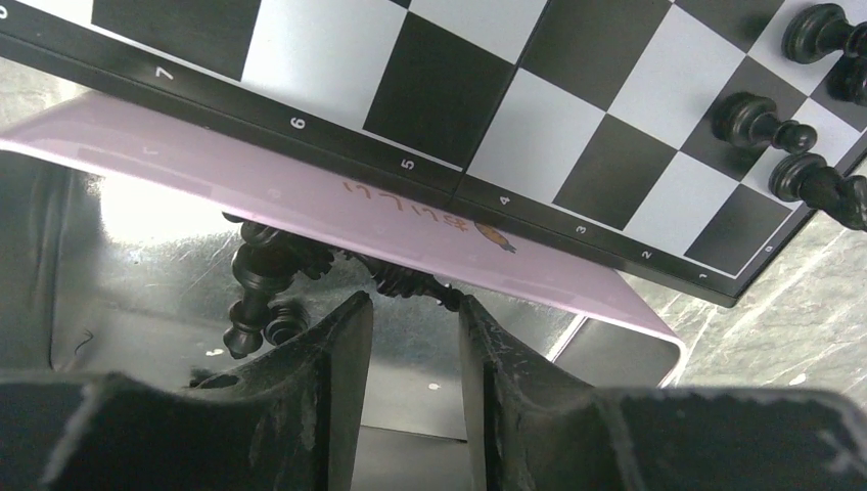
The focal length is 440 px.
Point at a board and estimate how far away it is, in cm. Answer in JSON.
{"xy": [531, 104], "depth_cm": 12.5}
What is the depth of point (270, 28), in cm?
10.3
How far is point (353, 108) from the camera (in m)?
0.12
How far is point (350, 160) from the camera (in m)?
0.12
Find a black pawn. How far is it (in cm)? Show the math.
Location: (747, 125)
Edges: (764, 143), (769, 98)
Apparent size = √((769 − 764)² + (143 − 98)²) = 45 px
Physical size ≈ 1.4 cm
Depth = focal length × physical size ÷ apparent size = 440 × 1.4 ÷ 45 = 13.7 cm
